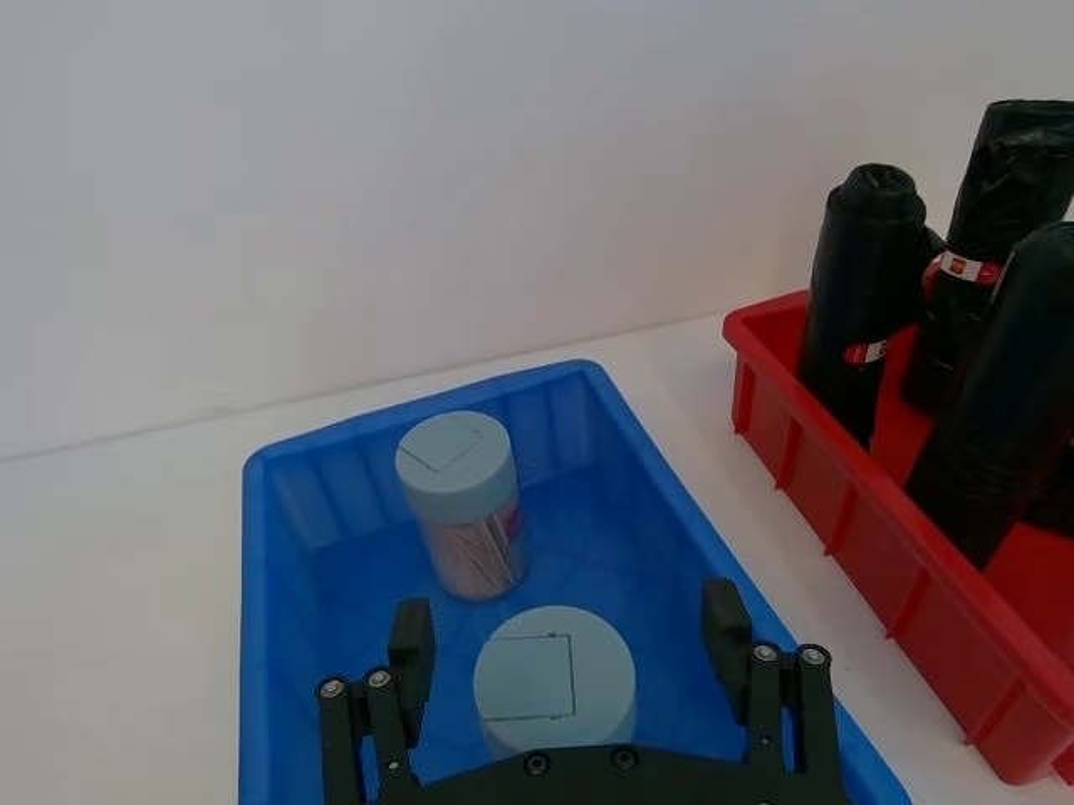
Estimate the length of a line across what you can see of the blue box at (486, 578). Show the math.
Physical size ≈ 17.8 cm
Edge pixels: (242, 605), (729, 552)
Size in the image = √((729 − 242)² + (605 − 552)²) = 490 px
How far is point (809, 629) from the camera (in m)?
0.295
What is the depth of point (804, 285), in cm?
50.2
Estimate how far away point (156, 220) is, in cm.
36.6
